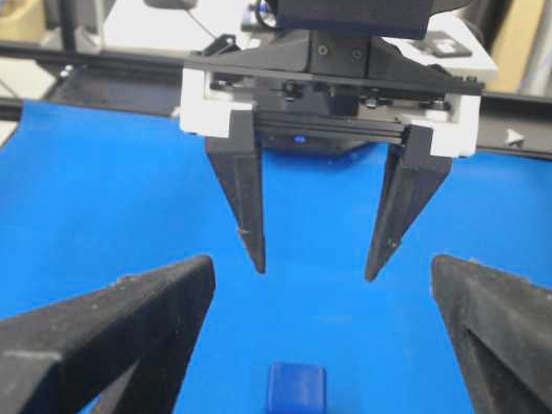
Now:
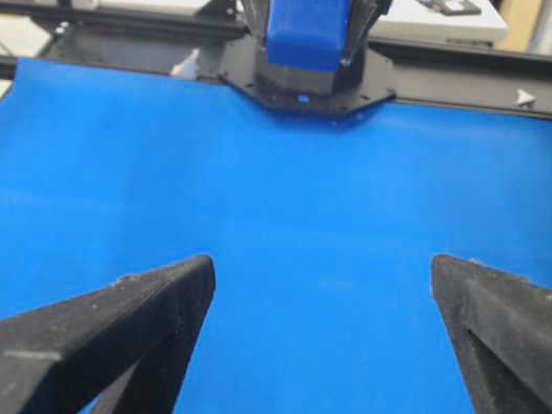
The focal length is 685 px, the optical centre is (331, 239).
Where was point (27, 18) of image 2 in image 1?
[33, 62]
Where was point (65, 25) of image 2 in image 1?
[69, 69]
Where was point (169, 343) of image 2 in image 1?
on the gripper
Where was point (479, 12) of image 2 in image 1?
[471, 54]
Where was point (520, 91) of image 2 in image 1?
[510, 131]
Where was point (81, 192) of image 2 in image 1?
[84, 230]
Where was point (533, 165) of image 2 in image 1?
[524, 203]
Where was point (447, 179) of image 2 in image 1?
[440, 216]
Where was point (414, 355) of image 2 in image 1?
[409, 388]
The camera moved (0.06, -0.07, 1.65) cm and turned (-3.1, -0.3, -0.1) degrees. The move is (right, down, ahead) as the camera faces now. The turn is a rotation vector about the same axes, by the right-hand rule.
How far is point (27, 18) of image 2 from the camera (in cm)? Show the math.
Same point in image 1: (33, 62)
Lens distortion: small
With the camera's turn undone = (33, 62) rotated by (3.1, 0.3, 0.1) degrees = (33, 22)
Shift in x = 33 - 27 = 6 px, too small to triangulate
Estimated depth: about 87.0 cm
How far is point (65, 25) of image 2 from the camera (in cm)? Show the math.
Same point in image 1: (69, 69)
Lens distortion: small
With the camera's turn undone = (69, 69) rotated by (3.1, 0.3, 0.1) degrees = (70, 29)
Shift in x = 70 - 65 = 5 px, too small to triangulate
Estimated depth: about 84.8 cm
